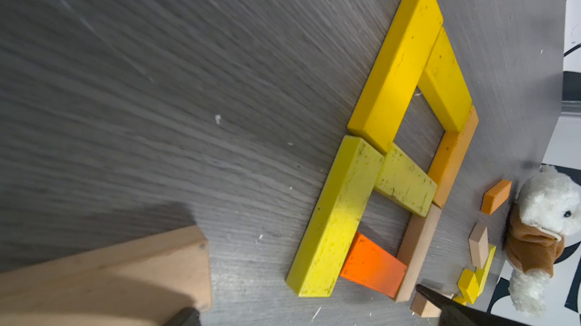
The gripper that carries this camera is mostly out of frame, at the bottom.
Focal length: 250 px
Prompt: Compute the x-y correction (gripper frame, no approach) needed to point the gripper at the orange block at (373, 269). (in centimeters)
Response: 4.4 cm to the right; 4.4 cm down

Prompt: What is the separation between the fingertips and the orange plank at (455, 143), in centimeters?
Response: 19.9 cm

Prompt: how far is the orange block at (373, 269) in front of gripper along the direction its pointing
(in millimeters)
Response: 70 mm

